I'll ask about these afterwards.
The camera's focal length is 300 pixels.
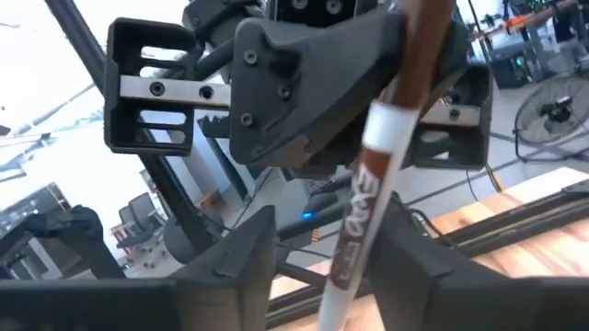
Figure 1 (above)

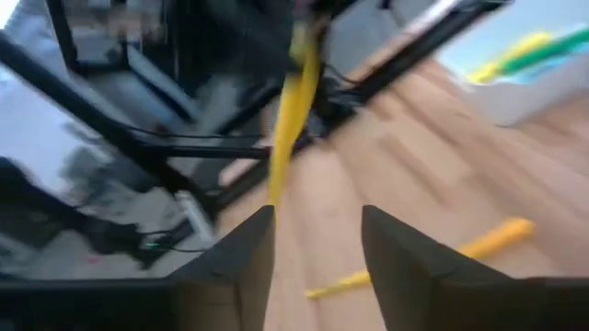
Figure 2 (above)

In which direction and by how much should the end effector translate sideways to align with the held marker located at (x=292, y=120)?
10 mm left
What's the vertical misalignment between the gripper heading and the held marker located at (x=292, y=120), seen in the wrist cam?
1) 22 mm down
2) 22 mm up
2
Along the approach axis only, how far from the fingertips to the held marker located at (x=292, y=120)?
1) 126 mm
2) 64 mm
2
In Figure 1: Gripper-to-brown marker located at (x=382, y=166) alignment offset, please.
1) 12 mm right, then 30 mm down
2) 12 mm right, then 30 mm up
2
